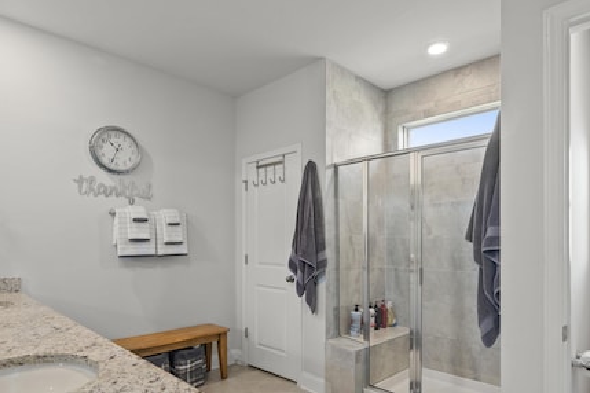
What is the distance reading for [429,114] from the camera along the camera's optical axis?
3.45 m

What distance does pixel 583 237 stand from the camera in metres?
2.30

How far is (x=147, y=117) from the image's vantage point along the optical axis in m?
3.33

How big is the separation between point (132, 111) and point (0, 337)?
223 cm

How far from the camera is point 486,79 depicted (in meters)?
3.07

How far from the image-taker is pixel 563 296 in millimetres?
1435

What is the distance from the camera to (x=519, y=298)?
1.55 meters

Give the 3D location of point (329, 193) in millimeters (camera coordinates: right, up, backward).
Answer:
(290, 28, -3142)

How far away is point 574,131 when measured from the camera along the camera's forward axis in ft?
6.60

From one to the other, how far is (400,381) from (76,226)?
2.71 meters

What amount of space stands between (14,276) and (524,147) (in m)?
3.12

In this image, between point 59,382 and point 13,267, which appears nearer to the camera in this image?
point 59,382

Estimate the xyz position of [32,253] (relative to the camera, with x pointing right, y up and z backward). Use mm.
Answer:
(-1814, -396, -2673)

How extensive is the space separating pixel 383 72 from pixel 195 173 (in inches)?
77.1

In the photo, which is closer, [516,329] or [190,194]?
[516,329]

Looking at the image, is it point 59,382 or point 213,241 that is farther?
point 213,241

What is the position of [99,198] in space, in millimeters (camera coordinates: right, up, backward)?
(-1522, -18, -3007)

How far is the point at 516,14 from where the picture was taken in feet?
5.24

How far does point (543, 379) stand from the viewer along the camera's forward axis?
146cm

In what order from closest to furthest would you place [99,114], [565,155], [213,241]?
[565,155]
[99,114]
[213,241]

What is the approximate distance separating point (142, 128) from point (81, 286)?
53.3 inches

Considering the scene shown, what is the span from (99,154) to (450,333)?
3076 millimetres

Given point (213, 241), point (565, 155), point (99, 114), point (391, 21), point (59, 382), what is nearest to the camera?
point (59, 382)
